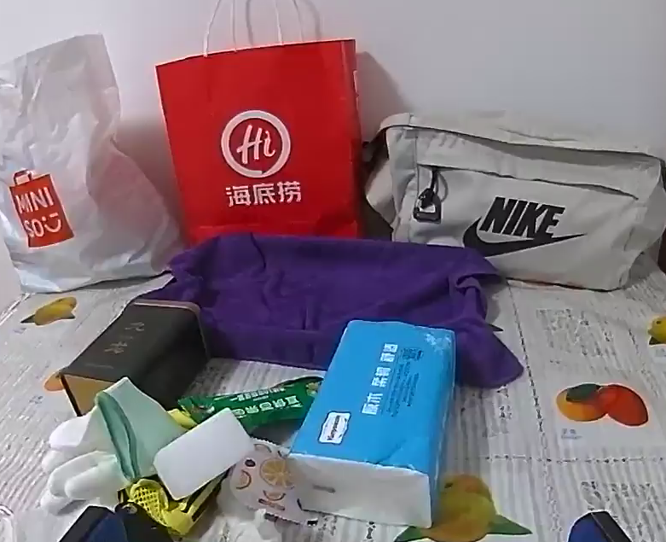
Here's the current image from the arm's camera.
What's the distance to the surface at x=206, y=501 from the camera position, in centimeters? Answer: 32.3 centimeters
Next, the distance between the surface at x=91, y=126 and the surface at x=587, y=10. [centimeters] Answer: 66.0 centimeters
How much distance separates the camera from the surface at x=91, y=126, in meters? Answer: 0.561 meters
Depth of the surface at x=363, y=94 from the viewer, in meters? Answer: 0.701 meters
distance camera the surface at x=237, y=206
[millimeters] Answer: 663 millimeters
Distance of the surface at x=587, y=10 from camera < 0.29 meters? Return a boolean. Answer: false
